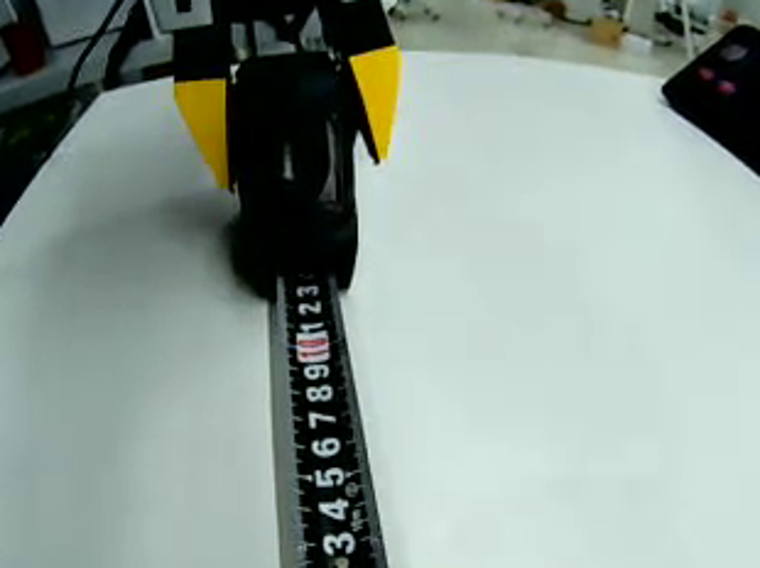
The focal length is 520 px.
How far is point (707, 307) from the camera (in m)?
0.206
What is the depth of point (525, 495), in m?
0.151
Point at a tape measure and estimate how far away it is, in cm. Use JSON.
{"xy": [334, 552], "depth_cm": 12.8}
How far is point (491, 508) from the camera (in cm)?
14.9
